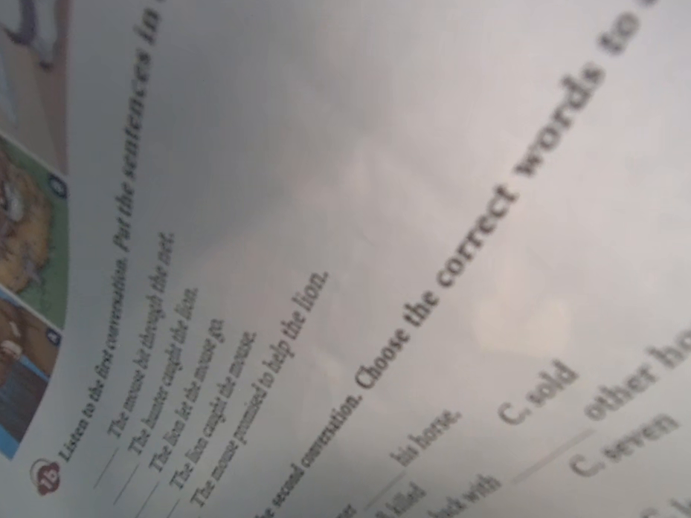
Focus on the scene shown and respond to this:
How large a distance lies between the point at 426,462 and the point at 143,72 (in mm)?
80

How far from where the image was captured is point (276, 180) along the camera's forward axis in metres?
0.083

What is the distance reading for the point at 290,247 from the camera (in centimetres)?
8.6

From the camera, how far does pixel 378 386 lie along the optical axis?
0.087 m

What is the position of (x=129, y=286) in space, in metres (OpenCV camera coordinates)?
(-0.043, 0.005, 0.099)

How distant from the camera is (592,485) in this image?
0.078 m

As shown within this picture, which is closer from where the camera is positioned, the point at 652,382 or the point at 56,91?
the point at 652,382

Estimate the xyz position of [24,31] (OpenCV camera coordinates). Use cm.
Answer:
(-5.7, -3.7, 9.3)

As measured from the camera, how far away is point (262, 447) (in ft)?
0.315

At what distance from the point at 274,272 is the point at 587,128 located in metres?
0.053

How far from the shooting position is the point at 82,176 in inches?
3.82

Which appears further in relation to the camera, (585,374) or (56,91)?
(56,91)

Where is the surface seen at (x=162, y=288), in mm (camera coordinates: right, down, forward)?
(-35, 6, 97)

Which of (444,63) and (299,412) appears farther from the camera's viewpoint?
(299,412)

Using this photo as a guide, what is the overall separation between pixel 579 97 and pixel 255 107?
0.154ft

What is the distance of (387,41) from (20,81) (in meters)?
0.070

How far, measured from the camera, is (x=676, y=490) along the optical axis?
7.3cm

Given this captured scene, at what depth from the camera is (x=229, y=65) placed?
8.1 cm

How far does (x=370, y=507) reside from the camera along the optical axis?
9.2 cm

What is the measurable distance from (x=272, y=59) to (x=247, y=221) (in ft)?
0.081

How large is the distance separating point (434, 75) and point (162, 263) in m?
0.058
